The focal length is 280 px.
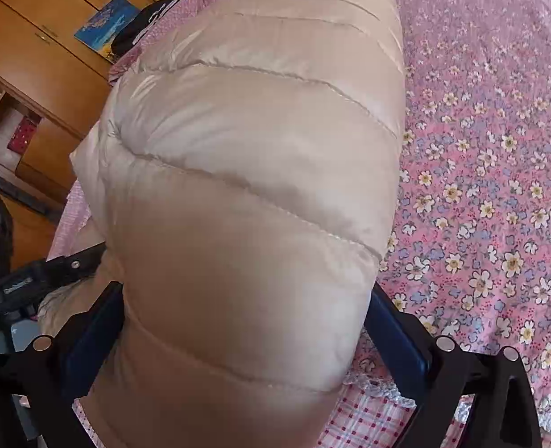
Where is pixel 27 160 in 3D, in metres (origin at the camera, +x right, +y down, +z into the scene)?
(-1.478, -0.371, 1.130)

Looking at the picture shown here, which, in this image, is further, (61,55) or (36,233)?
(36,233)

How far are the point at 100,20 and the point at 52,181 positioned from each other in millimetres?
1124

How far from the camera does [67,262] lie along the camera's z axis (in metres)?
0.143

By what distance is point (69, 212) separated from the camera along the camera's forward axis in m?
0.476

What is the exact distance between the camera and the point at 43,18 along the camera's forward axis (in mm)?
858

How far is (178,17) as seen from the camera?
113.3 cm

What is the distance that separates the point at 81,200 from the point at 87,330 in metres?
0.529

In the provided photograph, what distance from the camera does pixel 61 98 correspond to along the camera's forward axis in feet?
3.779

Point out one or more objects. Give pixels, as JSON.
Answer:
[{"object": "jacket", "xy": [245, 194]}, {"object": "wooden wardrobe", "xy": [13, 33]}, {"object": "flowered bedspread", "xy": [504, 167]}]

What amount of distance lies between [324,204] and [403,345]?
0.054 metres

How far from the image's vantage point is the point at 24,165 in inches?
45.49

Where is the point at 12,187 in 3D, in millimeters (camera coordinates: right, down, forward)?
(-1773, -223, 1223)

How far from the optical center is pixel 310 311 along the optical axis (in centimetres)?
8.0

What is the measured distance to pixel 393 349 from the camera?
0.083 m

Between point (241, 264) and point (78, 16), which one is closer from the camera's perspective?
point (241, 264)

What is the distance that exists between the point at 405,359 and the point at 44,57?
195.0 cm
